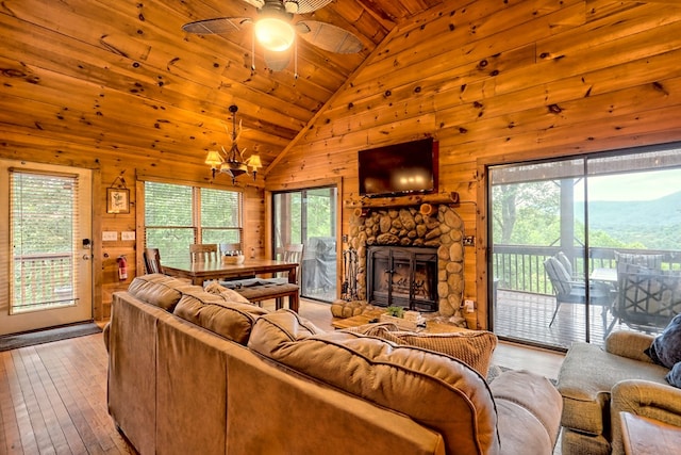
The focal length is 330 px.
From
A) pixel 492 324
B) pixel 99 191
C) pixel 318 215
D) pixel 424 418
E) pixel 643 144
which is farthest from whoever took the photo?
pixel 318 215

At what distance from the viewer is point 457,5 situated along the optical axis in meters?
3.92

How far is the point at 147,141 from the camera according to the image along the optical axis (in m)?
4.74

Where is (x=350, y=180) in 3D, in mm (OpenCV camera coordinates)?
(155, -720, 5039)

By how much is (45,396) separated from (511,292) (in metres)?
4.49

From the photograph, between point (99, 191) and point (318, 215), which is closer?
point (99, 191)

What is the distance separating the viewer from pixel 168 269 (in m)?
3.69

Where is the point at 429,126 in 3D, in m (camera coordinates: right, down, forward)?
(1.15, -1.31, 4.23)

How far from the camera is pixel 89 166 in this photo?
4418mm

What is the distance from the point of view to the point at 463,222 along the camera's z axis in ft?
12.8

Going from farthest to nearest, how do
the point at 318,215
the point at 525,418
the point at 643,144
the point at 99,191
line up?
the point at 318,215 → the point at 99,191 → the point at 643,144 → the point at 525,418

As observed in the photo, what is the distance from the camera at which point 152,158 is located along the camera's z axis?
5.01 m

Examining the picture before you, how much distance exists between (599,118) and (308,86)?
3.58 meters

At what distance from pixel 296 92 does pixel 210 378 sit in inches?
177

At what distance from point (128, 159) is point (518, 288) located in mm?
5524

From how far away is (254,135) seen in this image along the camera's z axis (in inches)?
211

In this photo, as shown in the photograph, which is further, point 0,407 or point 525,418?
point 0,407

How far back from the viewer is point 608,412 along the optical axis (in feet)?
5.21

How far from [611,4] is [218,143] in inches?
199

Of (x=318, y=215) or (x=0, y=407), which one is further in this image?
(x=318, y=215)

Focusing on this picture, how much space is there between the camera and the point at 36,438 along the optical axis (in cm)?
201

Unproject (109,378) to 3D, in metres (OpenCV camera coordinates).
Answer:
(-1.47, 0.96, 2.09)

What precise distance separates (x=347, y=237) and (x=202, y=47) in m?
3.05
